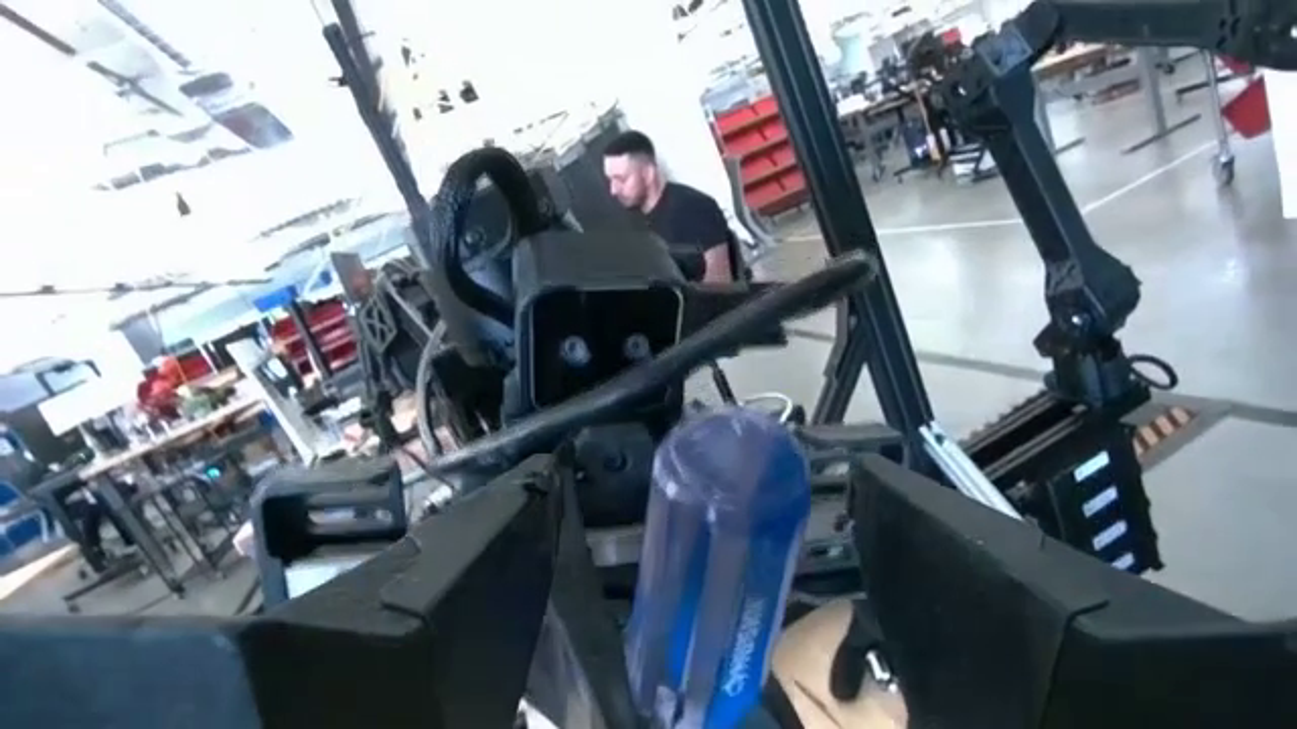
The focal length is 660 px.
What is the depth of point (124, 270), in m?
4.35
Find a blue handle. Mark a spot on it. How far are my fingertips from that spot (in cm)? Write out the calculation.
Where the fingertips would meet: pixel (713, 484), depth ≈ 11.0 cm
Blue handle: pixel (708, 547), depth ≈ 10.1 cm
Forward = object depth - fingertip depth = 10.1 - 11.0 = -0.9 cm
Right of the fingertips ≈ -0.2 cm
Down from the fingertips ≈ 0.8 cm
Straight-line distance = √(forward² + right² + down²) = √((-0.9)² + (-0.2)² + 0.8²) = 1.2 cm
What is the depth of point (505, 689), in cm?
7.9
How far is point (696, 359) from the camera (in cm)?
17.5
